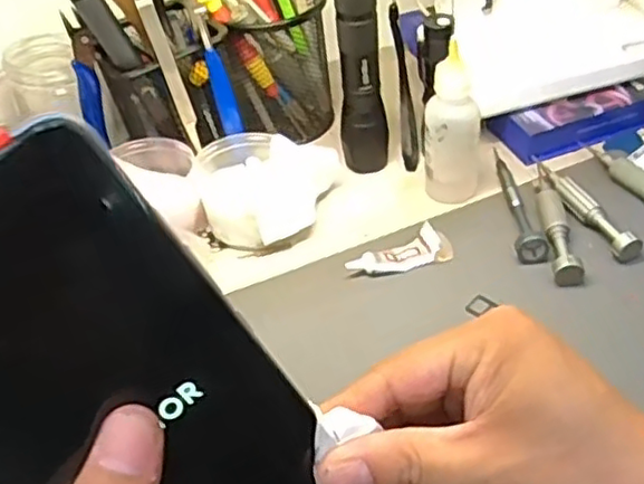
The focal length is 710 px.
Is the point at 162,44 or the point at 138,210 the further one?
the point at 162,44

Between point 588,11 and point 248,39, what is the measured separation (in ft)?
0.879

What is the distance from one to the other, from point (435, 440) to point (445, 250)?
0.743ft

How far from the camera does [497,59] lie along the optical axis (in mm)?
568

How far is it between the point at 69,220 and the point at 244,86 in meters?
0.369

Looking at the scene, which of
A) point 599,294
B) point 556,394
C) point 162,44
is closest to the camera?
point 556,394

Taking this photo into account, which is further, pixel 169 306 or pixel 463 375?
pixel 463 375

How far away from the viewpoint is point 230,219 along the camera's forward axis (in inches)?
17.71

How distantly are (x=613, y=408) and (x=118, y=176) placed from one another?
0.156 metres

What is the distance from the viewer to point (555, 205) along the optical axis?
438 millimetres

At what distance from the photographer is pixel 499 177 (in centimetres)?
48.6

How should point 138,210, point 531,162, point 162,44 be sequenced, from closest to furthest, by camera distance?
point 138,210 < point 162,44 < point 531,162

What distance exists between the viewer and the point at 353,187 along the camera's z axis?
498 millimetres

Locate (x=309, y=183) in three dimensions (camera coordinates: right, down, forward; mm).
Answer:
(-7, -38, 474)

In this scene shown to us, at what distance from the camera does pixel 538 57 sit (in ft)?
1.825

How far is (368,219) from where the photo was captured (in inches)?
18.69

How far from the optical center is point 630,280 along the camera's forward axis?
393mm

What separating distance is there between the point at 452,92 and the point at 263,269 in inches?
6.26

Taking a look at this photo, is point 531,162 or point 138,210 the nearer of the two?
point 138,210

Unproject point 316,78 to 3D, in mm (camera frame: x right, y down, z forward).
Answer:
(-3, -123, 556)

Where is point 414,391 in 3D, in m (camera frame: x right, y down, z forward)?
(0.030, 0.049, 0.225)

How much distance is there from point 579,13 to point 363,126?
20.8 cm

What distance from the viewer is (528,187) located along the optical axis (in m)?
0.469
